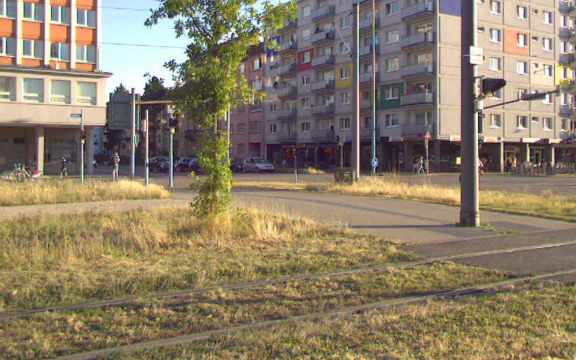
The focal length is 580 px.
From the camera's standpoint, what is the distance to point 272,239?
31.7ft

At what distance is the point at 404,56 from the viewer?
59.1m

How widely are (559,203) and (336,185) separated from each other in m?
8.10

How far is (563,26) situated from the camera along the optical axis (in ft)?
222

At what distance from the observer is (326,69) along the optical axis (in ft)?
230

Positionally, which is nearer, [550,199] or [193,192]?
[193,192]

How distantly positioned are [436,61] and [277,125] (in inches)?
1064

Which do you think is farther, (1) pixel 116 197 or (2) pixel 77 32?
(2) pixel 77 32

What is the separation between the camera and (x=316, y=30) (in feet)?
225

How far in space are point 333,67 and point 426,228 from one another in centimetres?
5819

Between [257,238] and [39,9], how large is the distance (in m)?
41.2

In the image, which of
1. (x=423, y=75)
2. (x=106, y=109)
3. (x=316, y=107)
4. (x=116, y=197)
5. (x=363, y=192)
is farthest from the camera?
(x=316, y=107)

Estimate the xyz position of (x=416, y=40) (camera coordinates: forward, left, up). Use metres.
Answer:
(56.35, -12.25, 12.93)

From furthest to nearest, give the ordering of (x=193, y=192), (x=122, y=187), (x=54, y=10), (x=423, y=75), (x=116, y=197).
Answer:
(x=423, y=75) > (x=54, y=10) > (x=122, y=187) > (x=116, y=197) > (x=193, y=192)

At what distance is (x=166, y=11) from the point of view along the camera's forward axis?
973 cm

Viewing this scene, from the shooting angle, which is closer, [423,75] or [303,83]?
[423,75]

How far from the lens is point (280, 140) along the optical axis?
77579mm

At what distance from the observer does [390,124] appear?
60.6 meters

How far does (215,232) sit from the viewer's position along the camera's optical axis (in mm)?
9668

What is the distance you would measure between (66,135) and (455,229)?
47.0m

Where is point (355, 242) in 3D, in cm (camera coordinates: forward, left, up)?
(940, -104, -95)

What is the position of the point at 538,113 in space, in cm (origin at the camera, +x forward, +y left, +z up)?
(6527, -2702, 705)

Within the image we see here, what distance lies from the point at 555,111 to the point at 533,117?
4131 millimetres
